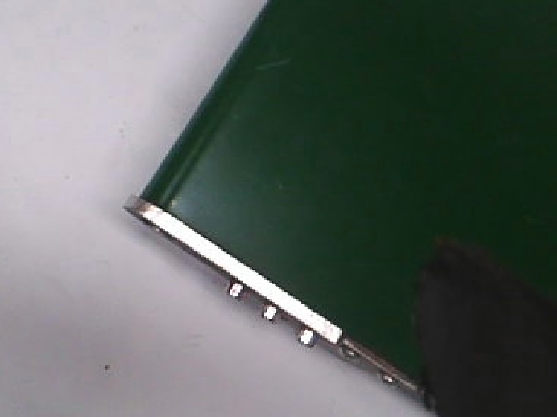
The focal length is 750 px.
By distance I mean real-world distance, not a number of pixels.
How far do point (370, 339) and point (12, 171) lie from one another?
0.498ft

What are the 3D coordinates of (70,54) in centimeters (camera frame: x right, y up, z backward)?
(-8.6, 6.4, -30.2)

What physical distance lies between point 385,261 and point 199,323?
0.297 ft

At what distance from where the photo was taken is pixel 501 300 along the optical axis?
0.331ft

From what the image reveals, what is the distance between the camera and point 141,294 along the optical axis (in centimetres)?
30.6

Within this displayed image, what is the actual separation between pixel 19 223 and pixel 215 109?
0.101 metres

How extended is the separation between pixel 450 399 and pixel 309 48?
0.537ft

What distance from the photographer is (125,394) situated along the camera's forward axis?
0.994 ft

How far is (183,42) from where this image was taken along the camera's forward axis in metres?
0.314

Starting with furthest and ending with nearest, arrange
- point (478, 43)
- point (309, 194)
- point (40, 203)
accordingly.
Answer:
1. point (40, 203)
2. point (478, 43)
3. point (309, 194)

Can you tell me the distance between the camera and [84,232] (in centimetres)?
30.0

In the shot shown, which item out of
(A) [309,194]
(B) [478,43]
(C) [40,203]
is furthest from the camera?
(C) [40,203]

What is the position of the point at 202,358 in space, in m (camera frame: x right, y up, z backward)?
(-0.031, -0.060, -0.312)

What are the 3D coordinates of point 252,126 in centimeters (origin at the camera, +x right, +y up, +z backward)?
(-0.9, 2.7, -24.8)

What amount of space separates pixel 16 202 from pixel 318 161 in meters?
0.125

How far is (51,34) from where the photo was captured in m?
0.300

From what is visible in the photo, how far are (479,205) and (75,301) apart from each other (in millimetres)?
158

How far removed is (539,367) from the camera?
90 mm

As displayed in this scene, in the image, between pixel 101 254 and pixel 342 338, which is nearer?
pixel 342 338

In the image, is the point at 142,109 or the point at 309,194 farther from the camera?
the point at 142,109

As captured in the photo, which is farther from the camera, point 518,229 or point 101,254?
point 101,254

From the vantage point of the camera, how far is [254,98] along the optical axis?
249 millimetres

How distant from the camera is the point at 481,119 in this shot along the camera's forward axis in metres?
0.273
